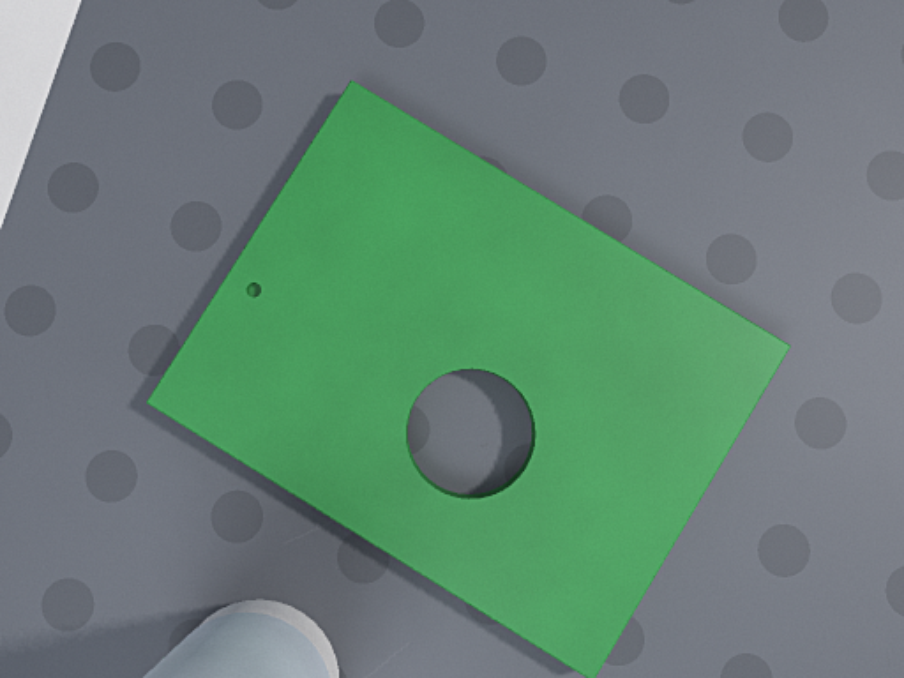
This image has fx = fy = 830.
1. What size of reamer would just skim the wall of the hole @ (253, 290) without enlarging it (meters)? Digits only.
0.004
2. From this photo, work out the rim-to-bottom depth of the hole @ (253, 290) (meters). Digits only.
0.003
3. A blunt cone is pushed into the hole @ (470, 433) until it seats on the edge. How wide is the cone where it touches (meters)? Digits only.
0.039
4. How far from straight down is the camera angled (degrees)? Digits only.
4
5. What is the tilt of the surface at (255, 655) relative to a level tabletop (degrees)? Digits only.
90
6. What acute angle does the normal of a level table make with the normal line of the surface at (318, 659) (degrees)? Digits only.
90
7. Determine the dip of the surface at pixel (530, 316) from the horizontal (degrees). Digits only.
0
